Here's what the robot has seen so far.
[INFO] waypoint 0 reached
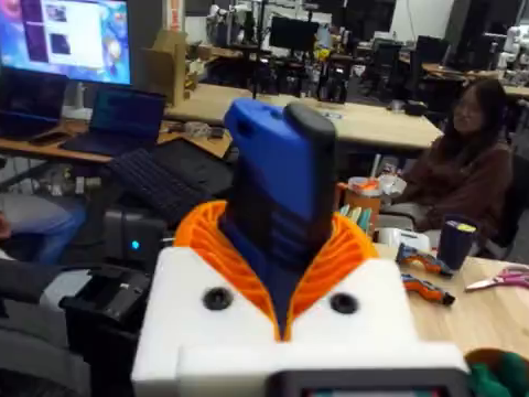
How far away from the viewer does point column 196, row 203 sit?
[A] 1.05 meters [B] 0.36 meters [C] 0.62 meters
[A] 1.05 meters
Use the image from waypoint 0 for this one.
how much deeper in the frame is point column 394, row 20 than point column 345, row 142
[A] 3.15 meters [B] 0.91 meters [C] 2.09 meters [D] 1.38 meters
[A] 3.15 meters
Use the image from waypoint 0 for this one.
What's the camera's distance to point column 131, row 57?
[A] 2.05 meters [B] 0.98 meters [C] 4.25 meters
[A] 2.05 meters
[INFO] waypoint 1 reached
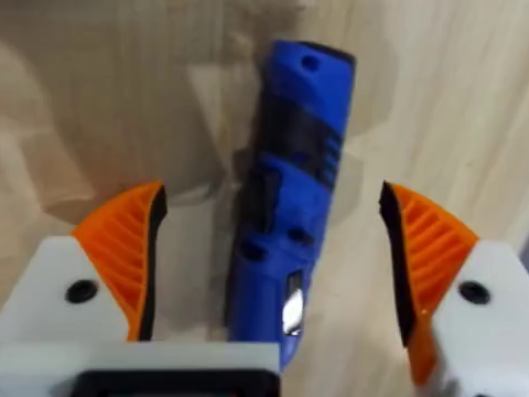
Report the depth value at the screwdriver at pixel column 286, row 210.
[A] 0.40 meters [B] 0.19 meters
[B] 0.19 meters
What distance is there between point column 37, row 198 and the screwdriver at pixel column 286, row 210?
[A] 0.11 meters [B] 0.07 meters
[A] 0.11 meters
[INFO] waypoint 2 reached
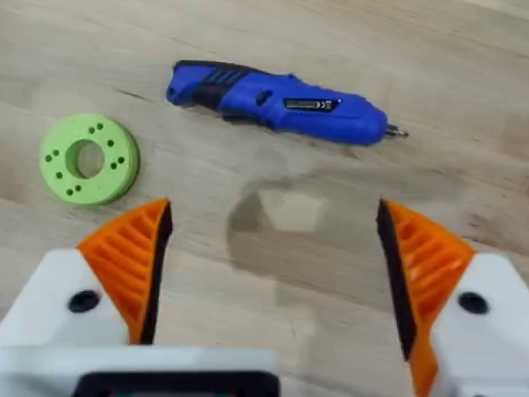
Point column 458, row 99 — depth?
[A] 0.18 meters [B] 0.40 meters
[B] 0.40 meters
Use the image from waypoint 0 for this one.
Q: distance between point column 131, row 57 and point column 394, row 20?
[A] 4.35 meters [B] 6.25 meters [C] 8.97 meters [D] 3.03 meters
[A] 4.35 meters
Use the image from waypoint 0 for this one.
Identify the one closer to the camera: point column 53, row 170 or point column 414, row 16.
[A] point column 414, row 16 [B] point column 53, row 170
[B] point column 53, row 170
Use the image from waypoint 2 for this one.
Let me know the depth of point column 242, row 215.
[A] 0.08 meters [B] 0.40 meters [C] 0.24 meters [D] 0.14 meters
[B] 0.40 meters
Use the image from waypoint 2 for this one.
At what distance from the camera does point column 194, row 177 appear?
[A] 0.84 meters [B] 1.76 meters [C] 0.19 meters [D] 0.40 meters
[D] 0.40 meters
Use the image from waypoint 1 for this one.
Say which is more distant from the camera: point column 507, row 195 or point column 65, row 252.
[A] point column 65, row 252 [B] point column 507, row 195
[B] point column 507, row 195
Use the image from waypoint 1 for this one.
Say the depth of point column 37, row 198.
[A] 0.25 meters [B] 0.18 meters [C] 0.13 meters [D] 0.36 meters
[B] 0.18 meters
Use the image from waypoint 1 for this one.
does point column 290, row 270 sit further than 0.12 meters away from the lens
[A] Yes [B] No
[A] Yes
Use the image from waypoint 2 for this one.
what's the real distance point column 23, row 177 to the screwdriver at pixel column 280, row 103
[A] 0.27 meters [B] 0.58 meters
[A] 0.27 meters
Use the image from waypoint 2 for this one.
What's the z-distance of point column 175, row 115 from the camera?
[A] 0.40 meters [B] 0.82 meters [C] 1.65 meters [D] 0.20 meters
[A] 0.40 meters
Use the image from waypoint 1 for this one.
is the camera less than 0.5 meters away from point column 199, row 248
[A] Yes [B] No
[A] Yes
